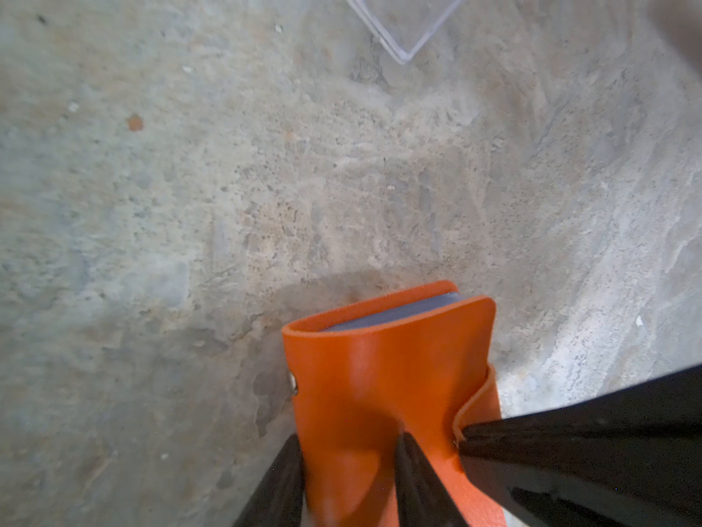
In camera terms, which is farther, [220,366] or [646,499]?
[220,366]

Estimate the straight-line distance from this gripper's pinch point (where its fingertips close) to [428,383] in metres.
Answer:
0.033

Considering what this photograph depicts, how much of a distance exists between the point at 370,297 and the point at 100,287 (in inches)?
3.01

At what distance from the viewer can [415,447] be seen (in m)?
0.081

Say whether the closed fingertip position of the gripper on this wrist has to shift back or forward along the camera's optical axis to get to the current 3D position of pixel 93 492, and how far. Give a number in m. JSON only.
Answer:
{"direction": "back", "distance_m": 0.017}

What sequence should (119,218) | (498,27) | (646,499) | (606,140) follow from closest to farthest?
(646,499) → (119,218) → (498,27) → (606,140)

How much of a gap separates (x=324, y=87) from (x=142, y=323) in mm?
83

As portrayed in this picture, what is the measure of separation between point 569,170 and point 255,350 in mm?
157

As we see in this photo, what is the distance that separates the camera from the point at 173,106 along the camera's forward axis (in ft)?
0.262

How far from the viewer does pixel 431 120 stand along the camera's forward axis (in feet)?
0.364

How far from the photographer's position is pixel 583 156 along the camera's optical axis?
0.477 feet

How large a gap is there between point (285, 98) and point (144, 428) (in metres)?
0.097

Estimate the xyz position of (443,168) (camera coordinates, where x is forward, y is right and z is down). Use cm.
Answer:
(11.4, 3.5, -3.3)

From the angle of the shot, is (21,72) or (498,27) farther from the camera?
(498,27)

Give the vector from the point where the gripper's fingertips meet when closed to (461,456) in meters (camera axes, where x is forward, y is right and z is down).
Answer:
(0.004, 0.039, 0.004)

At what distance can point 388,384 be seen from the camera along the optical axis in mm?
84

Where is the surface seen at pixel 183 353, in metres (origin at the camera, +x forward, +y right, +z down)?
(0.081, -0.047, 0.024)

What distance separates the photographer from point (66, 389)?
0.072 meters

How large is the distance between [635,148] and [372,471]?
20.0 centimetres

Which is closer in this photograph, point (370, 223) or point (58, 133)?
point (58, 133)

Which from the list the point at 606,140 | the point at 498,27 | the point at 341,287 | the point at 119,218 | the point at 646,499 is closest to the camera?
the point at 646,499

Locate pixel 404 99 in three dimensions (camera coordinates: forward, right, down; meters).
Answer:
(0.106, 0.018, -0.053)

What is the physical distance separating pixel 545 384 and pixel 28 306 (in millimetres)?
193

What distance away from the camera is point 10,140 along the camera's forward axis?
0.068 m

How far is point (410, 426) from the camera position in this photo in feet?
0.295

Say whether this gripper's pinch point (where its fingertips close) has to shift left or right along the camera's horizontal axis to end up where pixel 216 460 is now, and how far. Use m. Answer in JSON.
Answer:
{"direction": "left", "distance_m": 0.039}

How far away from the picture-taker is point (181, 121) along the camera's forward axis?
8.0 cm
